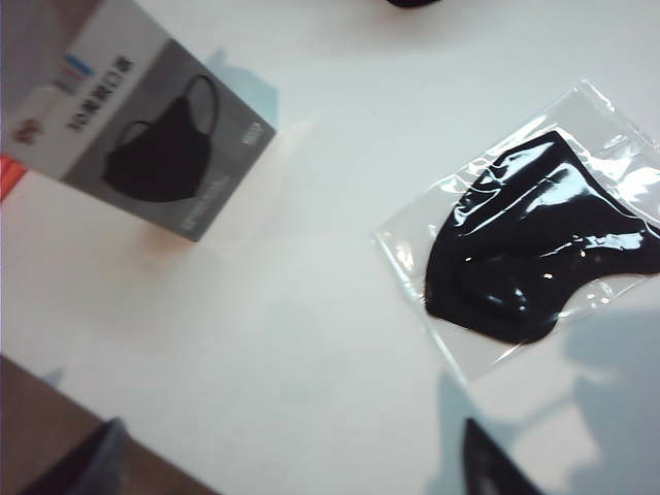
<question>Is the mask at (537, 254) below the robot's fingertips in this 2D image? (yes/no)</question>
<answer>no</answer>
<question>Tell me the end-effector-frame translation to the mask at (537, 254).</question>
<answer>12.0 cm right; 6.1 cm down; 16.5 cm forward</answer>
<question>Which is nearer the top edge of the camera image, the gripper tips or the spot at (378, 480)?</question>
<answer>the gripper tips</answer>
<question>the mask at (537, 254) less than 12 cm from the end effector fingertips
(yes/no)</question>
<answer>no</answer>
